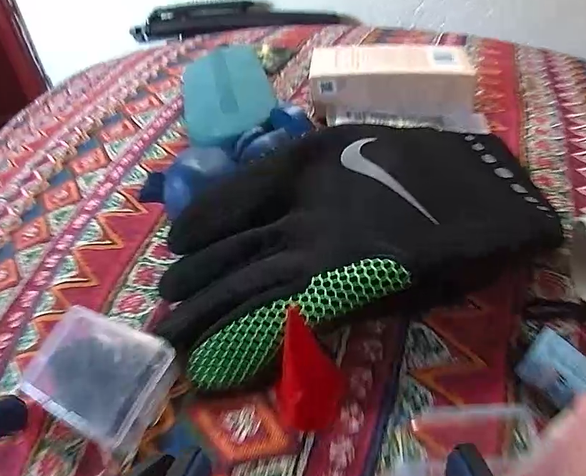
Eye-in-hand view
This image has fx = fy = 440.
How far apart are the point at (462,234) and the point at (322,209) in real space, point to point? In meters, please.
0.062 m.
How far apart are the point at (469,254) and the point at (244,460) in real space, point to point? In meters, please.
0.127 m.
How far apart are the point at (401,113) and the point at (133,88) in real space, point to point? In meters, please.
0.304 m.
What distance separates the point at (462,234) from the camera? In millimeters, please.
179 mm.
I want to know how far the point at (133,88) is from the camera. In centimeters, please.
45.4 cm.
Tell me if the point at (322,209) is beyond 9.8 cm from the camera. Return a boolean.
True
